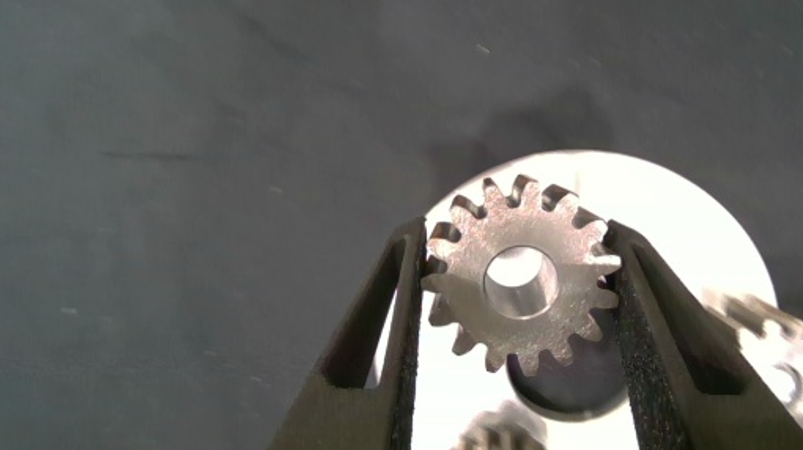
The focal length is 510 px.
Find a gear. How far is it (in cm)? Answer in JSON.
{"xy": [514, 238], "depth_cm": 10.5}
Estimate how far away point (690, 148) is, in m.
0.17
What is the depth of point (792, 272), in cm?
18.0
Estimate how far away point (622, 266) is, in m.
0.10
